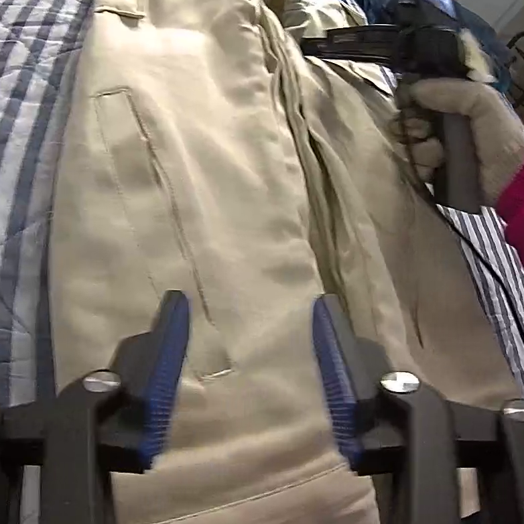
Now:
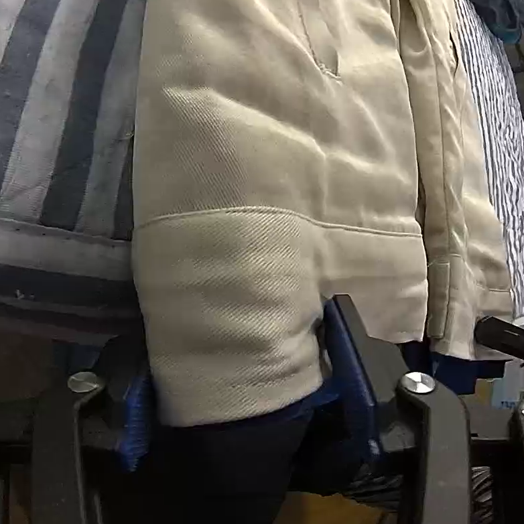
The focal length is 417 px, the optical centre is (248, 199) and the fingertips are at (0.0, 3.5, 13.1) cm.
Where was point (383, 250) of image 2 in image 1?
[305, 495]
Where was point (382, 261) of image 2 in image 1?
[306, 502]
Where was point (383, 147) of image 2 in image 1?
[295, 406]
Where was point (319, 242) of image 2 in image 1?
[227, 519]
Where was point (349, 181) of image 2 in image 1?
[246, 461]
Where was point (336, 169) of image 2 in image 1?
[230, 458]
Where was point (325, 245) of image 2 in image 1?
[235, 518]
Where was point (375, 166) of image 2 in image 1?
[286, 430]
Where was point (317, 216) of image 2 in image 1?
[211, 503]
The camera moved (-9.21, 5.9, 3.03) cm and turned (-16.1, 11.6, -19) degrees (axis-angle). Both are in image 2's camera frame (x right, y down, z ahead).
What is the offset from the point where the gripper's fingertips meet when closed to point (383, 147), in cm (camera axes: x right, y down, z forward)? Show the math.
Same point in image 1: (295, 406)
Lens distortion: large, but it mostly cancels out here
Corrected for the turn = (295, 406) rotated by (16.1, -11.6, 19) degrees = (165, 268)
Disparity in x = 165 − 383 = -218 px
Pixels from centre = 165 − 248 = -83 px
Depth = (focal length × move right − pixels from centre × move ahead) ÷ disparity = (417 × (-9.21) − (-83) × 3.03) ÷ (-218) = (-3840.57 − (-251.49)) ÷ (-218) = -3589.08 ÷ (-218) = 16.5 cm
Right of the camera ≈ 5.6 cm
Down from the camera ≈ -2.2 cm
From the fingertips = (right, down, depth) − fingertips = (5.6, -2.2, 16.5) − (0.0, 3.5, 13.1) = (5.6, -5.7, 3.4) cm
Between the fingers? no
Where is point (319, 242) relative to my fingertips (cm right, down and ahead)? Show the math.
Same point in image 1: (227, 519)
Lens distortion: too large to triangulate
Depth ≈ 11.4 cm
Right of the camera = (x − centre x) × depth ÷ focal length = (319 − 248) × 11.4 ÷ 417 = 1.9 cm
Down from the camera = (y − centre y) × depth ÷ focal length = (242 − 199) × 11.4 ÷ 417 = 1.2 cm
From the fingertips = (right, down, depth) − fingertips = (1.9, 1.2, 11.4) − (0.0, 3.5, 13.1) = (1.9, -2.3, -1.7) cm
Between the fingers? no
